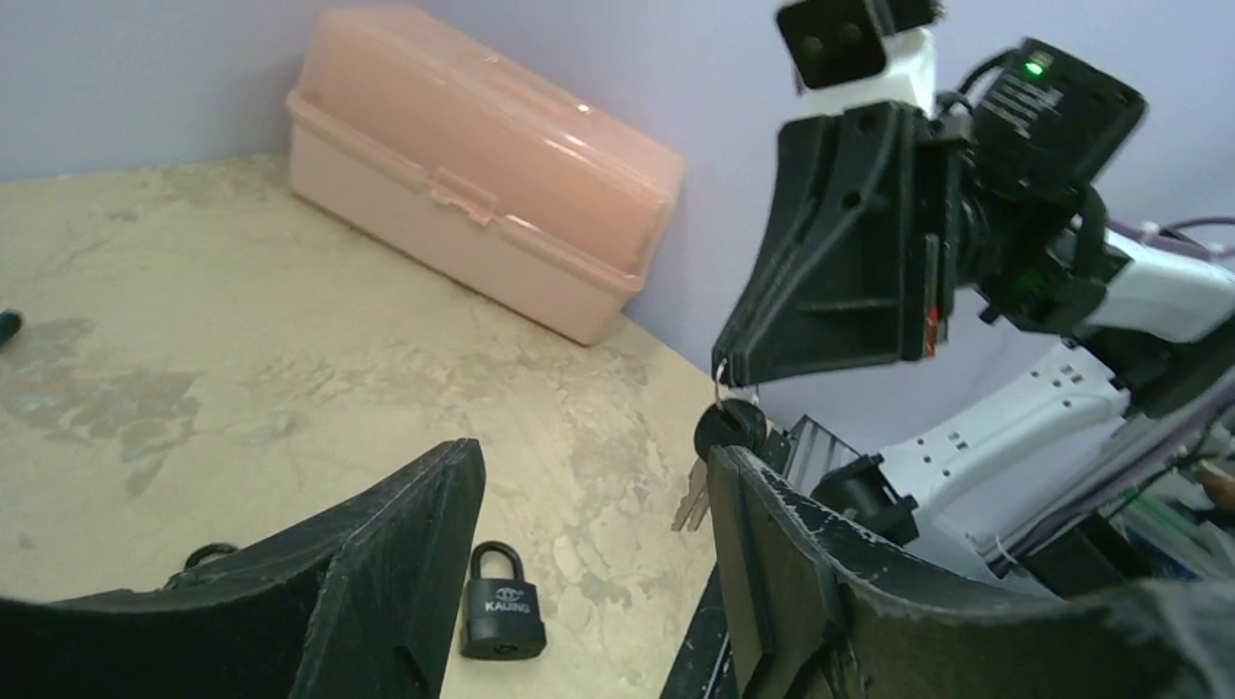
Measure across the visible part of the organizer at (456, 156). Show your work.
True size ~ 40.9 cm
Edges: (301, 70), (649, 263)
Size in pixels = sqrt((649 - 301)**2 + (263 - 70)**2) = 398 px
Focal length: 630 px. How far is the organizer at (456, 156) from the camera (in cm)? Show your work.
Distance from the camera = focal length * true size / size in pixels = 630 * 40.9 / 398 = 64.7 cm
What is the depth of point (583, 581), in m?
0.512
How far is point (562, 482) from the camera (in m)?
0.584
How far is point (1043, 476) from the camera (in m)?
0.768
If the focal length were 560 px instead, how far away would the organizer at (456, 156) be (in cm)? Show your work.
Distance from the camera = focal length * true size / size in pixels = 560 * 40.9 / 398 = 57.5 cm
